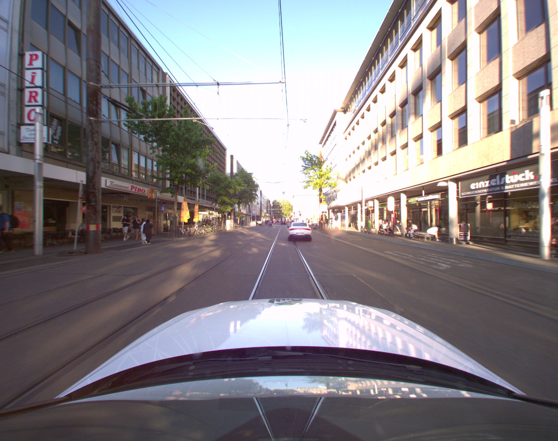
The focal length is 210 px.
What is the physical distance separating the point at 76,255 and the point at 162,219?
48.5 ft

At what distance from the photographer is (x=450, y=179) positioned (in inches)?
488

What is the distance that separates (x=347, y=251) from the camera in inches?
416

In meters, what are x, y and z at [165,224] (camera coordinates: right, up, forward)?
(-14.60, -0.61, 26.02)

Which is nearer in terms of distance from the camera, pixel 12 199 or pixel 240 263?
pixel 240 263

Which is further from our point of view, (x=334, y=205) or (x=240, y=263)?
(x=334, y=205)

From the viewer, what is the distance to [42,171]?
8.62 m

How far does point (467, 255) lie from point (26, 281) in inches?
573

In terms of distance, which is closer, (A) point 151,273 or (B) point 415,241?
(A) point 151,273

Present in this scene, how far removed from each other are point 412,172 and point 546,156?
27.2 feet

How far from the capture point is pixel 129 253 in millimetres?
9584

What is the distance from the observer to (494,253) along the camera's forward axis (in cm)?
844

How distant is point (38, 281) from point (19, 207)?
8811 mm

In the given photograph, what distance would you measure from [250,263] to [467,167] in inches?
479

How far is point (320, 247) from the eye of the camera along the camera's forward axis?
1215cm

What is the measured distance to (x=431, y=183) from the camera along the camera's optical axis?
46.3 ft

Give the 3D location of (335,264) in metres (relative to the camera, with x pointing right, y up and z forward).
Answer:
(1.83, -1.56, 7.33)

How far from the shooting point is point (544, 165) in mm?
7433

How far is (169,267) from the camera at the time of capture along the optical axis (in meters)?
7.15

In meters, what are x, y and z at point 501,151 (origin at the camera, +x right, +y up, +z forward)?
(9.68, 2.96, 9.25)

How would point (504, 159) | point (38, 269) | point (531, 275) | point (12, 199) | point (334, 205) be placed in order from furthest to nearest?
point (334, 205), point (12, 199), point (504, 159), point (38, 269), point (531, 275)

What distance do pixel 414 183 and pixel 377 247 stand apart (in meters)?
6.86

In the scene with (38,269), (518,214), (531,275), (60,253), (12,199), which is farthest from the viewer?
(518,214)
